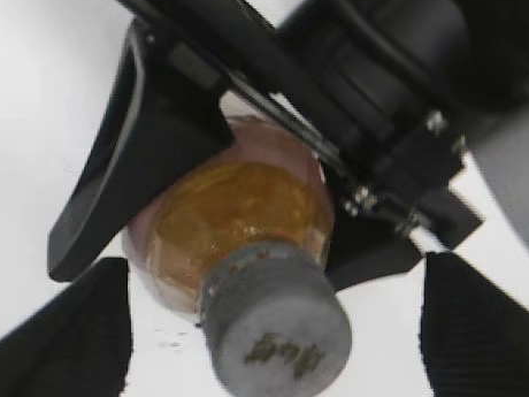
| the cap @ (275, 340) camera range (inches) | 4.3 |
